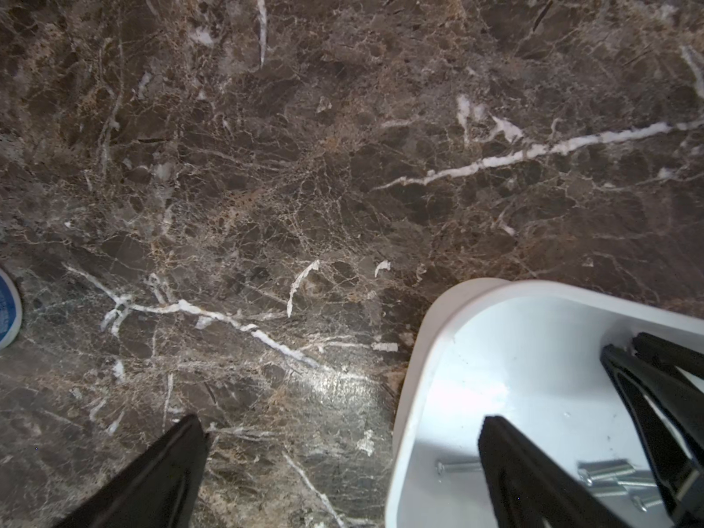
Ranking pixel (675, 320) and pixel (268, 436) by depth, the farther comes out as pixel (268, 436).
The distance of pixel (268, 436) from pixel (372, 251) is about 14.6cm.
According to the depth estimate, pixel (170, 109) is 18.3cm from the camera.
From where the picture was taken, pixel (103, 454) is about 21.8cm away.
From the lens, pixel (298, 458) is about 21.4cm away.
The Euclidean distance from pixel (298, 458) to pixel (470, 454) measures 12.1cm.
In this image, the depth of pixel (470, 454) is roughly 20.9cm.
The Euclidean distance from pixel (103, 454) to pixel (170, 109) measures 24.1cm.
